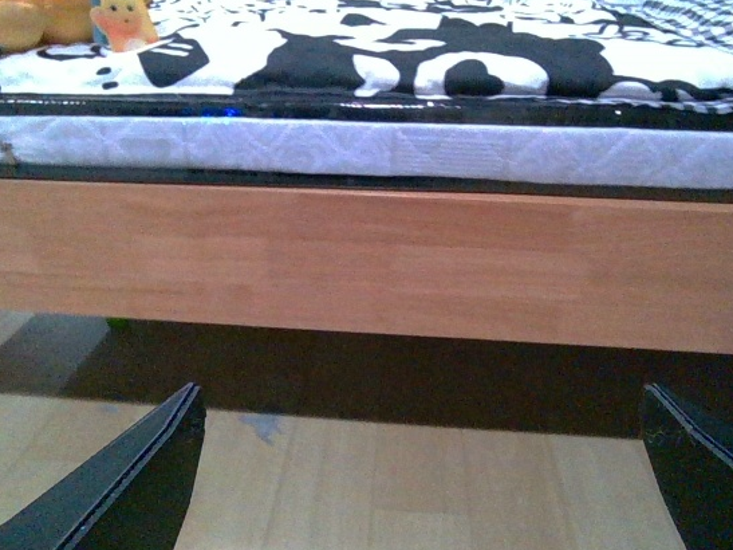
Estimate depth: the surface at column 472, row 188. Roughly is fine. The depth is 0.50 m.
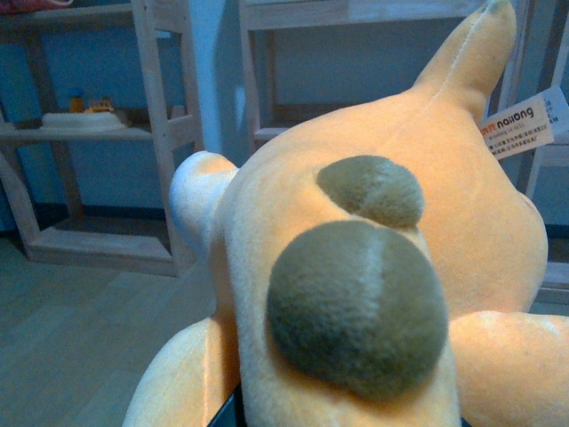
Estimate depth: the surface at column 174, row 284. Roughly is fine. The depth is 1.19 m.
